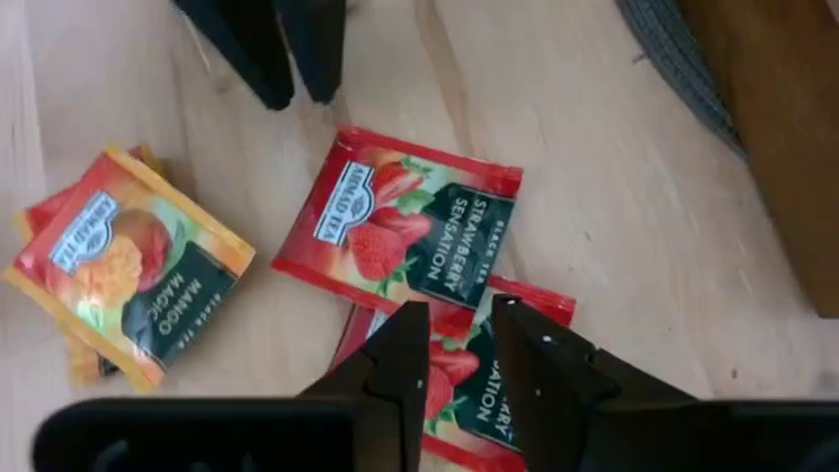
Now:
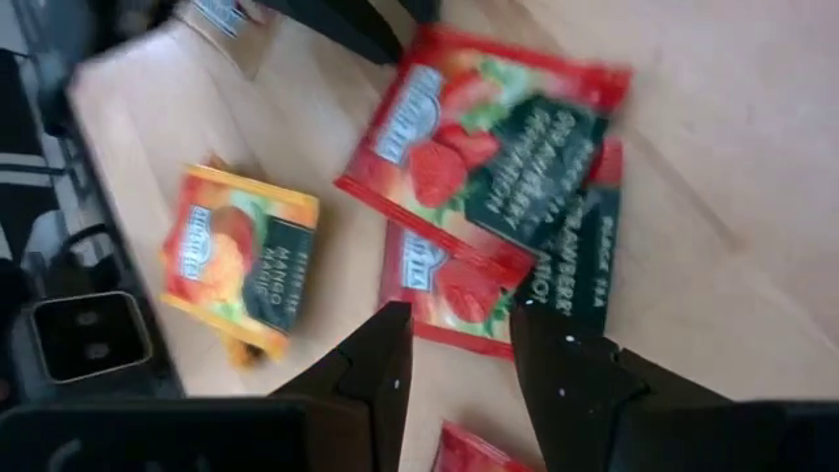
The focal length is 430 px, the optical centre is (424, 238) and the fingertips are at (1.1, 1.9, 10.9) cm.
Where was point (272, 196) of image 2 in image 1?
[205, 224]
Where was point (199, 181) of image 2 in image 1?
[120, 170]
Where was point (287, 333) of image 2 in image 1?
[164, 367]
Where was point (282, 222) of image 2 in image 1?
[206, 256]
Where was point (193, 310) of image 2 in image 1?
[45, 300]
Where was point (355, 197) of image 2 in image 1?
[294, 277]
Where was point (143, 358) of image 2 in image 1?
out of view
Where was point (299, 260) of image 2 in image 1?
[210, 300]
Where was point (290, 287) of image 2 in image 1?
[188, 322]
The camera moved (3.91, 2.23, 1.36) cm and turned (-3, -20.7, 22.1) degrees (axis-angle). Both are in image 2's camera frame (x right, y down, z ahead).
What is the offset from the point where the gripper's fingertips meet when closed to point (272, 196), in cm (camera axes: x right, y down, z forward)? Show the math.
In image 1: (205, 224)
Lens distortion: small
With the camera's turn undone = (205, 224) rotated by (3, 20.7, -22.1) degrees = (379, 251)
Parallax in x = 379 - 272 = 107 px
Pixels from centre = 379 - 424 = -45 px
Depth = (focal length × move right - pixels from centre × move ahead) / parallax = (430 × 3.91 - (-45) × 1.36) / 107 = (1681.3 - (-61.2)) / 107 = 1742.5 / 107 = 16.3 cm
Right of the camera = (x - centre x) × depth / focal length = (272 - 424) × 16.3 / 430 = -5.8 cm
Down from the camera = (y - centre y) × depth / focal length = (196 - 238) × 16.3 / 430 = -1.6 cm
From the fingertips = (right, down, depth) - fingertips = (-5.8, -1.6, 16.3) - (1.1, 1.9, 10.9) = (-6.9, -3.5, 5.4) cm
If I closed now, would that point be between the fingertips? no
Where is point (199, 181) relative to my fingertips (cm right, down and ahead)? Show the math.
In image 1: (120, 170)
Lens distortion: small
With the camera's turn undone = (120, 170) rotated by (3, 20.7, -22.1) degrees = (303, 234)
Parallax in x = 303 - 199 = 104 px
Pixels from centre = 303 - 424 = -121 px
Depth = (focal length × move right - pixels from centre × move ahead) / parallax = (430 × 3.91 - (-121) × 1.36) / 104 = (1681.3 - (-164.56)) / 104 = 1845.86 / 104 = 17.7 cm
Right of the camera = (x - centre x) × depth / focal length = (199 - 424) × 17.7 / 430 = -9.3 cm
Down from the camera = (y - centre y) × depth / focal length = (181 - 238) × 17.7 / 430 = -2.3 cm
From the fingertips = (right, down, depth) - fingertips = (-9.3, -2.3, 17.7) - (1.1, 1.9, 10.9) = (-10.4, -4.2, 6.8) cm
If I closed now, would that point be between the fingertips? no
